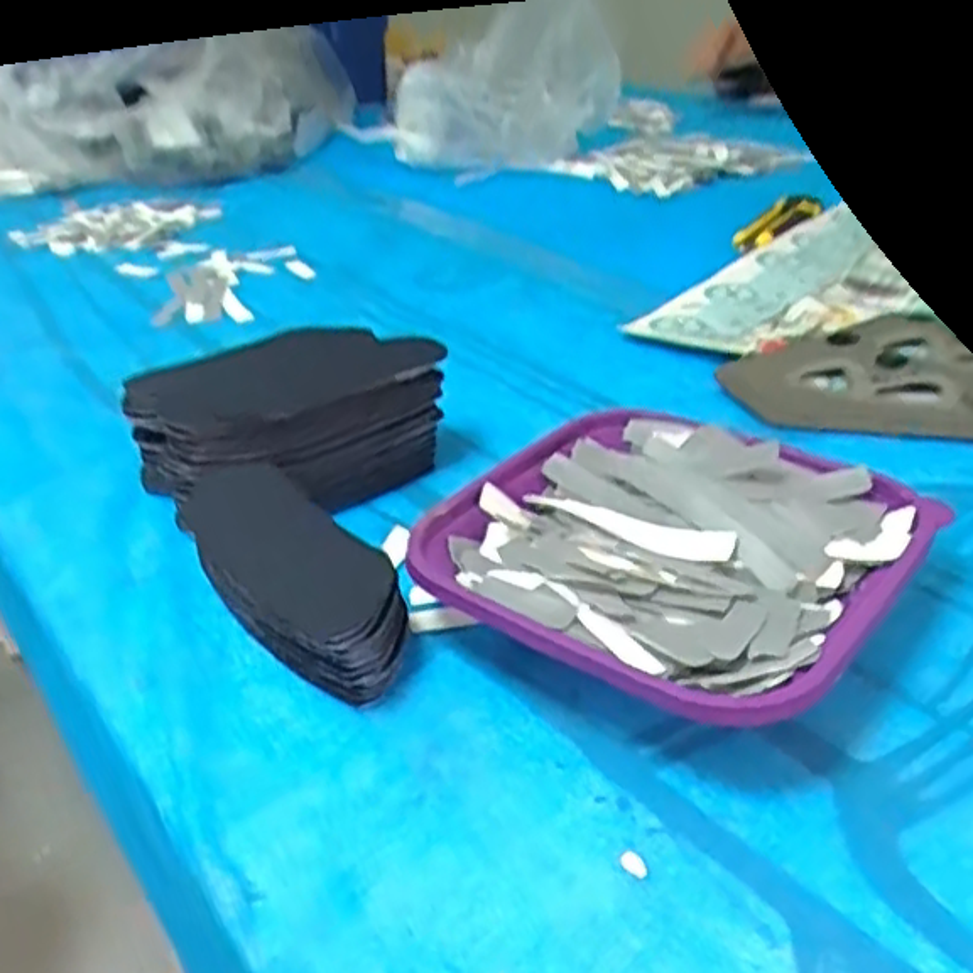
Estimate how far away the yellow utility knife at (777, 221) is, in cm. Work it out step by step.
Edges: (732, 244), (815, 197)
Actual span across the view: about 9.2 cm
Apparent span = sqrt((815 - 732)^2 + (244 - 197)^2) = 95 px
Focal length: about 940 px
Depth = focal length * actual span / apparent span = 940 * 9.2 / 95 = 91.0 cm
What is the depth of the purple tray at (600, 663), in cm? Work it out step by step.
Edges: (456, 492), (844, 671)
Actual span across the view: about 18.9 cm
Apparent span = sqrt((844 - 456)^2 + (671 - 492)^2) = 427 px
Depth = focal length * actual span / apparent span = 940 * 18.9 / 427 = 41.6 cm
